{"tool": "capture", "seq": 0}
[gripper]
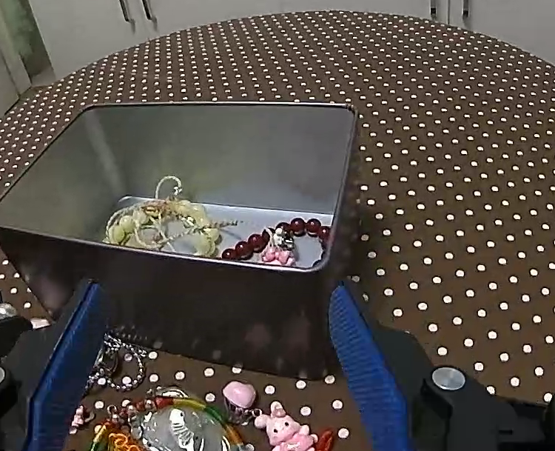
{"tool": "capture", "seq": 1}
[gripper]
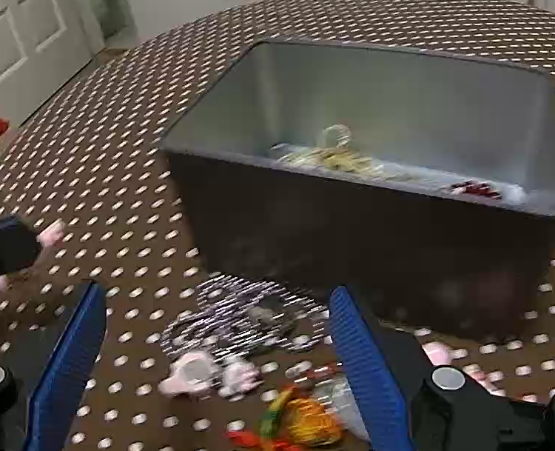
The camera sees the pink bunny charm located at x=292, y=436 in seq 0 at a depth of 15.5 centimeters.
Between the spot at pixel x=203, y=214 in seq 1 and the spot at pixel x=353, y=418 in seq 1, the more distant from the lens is the spot at pixel x=203, y=214 in seq 1.
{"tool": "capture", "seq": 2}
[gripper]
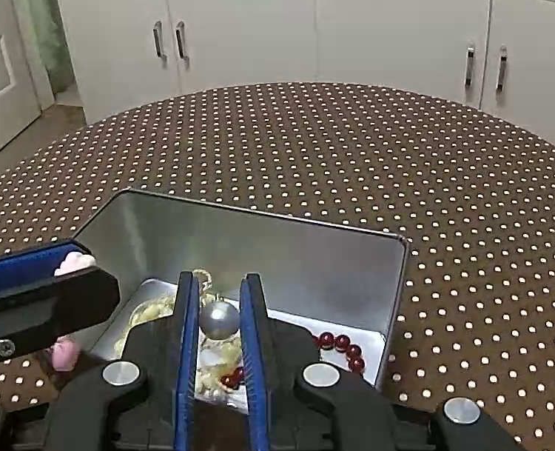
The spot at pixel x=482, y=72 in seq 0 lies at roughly 32.9 centimeters from the camera.
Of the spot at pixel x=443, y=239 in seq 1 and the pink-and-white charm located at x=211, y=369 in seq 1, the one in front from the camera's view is the spot at pixel x=443, y=239 in seq 1.
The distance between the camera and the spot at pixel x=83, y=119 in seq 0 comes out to 21.9 centimeters.
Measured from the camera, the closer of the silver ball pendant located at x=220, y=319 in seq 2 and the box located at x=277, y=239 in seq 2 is the silver ball pendant.
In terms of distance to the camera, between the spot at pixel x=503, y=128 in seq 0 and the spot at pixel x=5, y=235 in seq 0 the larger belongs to the spot at pixel x=503, y=128 in seq 0.
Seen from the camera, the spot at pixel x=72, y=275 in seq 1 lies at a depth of 20.5 centimeters.
